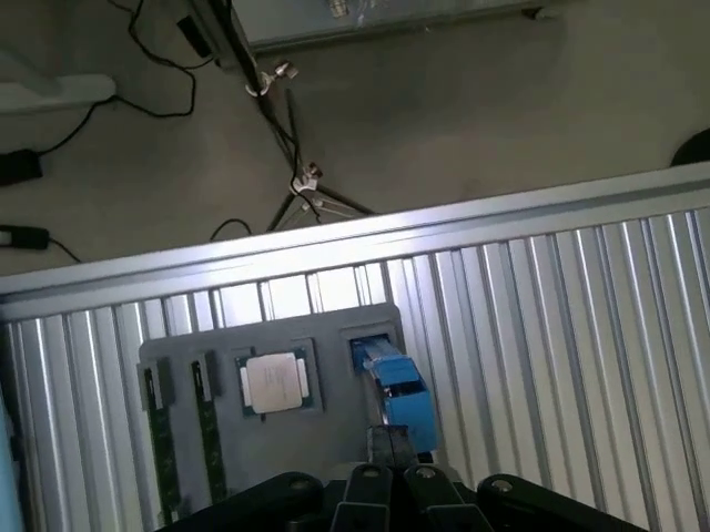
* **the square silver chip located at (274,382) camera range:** 32.8 centimetres.
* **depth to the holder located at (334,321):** 34.4 centimetres.
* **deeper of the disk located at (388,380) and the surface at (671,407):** The surface at (671,407).
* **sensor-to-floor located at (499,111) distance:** 119.9 centimetres.
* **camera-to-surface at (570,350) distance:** 35.4 centimetres.
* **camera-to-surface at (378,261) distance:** 35.6 centimetres.
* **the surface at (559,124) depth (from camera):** 120.2 centimetres.
